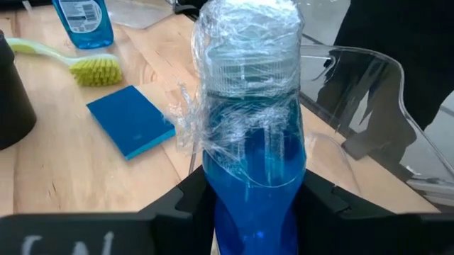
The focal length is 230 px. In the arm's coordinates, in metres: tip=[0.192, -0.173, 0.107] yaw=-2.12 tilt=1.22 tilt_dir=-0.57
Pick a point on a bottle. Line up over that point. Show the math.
Bottle: pixel (250, 134)
Where the gripper would land: (250, 169)
Gap right in the picture ≈ -0.006 m
Gap up in the picture ≈ -0.019 m (measured in the arm's xy plane; from this camera angle, the point appears above the landing spot)
Picture right, in the arm's axes = (cos(yaw), sin(yaw)) = (cos(-2.12), sin(-2.12)) = (-0.522, -0.853)
Picture up, in the arm's axes = (-sin(yaw), cos(yaw)) = (0.853, -0.522)
Move = gap right * picture right + gap up * picture up = -0.006 * (-0.522, -0.853) + (-0.019) * (0.853, -0.522) = (-0.013, 0.015) m
Target = tip + move = (0.192, -0.173) + (-0.013, 0.015) = (0.179, -0.158) m
Distance to move = sqrt((-0.013)^2 + 0.015^2) = 0.01985 m
Already lined up (within 0.02 m)? 0.01985 < 0.02, so yes
